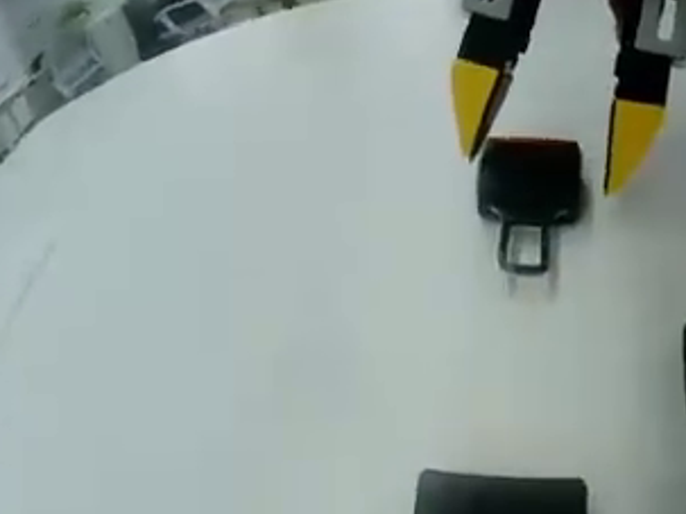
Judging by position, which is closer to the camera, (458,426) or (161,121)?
(458,426)

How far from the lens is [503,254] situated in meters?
0.191

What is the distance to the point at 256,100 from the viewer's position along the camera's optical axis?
0.366 m

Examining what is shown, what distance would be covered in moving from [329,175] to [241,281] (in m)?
0.077

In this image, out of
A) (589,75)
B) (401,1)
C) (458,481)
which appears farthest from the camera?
(401,1)

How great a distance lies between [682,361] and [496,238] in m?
0.094

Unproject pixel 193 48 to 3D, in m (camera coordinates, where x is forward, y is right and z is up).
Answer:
(0.552, -0.202, 0.268)

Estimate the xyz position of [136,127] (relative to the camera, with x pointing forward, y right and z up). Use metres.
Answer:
(0.422, -0.202, 0.131)

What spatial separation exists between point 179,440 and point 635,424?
176 mm

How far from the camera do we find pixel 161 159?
352mm

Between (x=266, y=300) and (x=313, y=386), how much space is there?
0.175 ft

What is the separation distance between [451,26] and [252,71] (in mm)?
175

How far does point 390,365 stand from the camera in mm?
174

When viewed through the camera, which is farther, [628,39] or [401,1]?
[401,1]

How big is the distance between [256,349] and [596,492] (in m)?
0.143

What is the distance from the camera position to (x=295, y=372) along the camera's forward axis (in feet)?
0.608

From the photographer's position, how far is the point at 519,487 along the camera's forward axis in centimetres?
10.8

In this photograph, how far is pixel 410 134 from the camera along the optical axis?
0.273 m

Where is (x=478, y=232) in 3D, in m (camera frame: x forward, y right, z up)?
(0.207, 0.059, 0.012)

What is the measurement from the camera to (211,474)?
16.7 centimetres

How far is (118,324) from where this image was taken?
242mm

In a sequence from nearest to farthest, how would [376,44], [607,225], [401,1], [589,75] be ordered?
[607,225]
[589,75]
[376,44]
[401,1]

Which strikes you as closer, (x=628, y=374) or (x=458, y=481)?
(x=458, y=481)
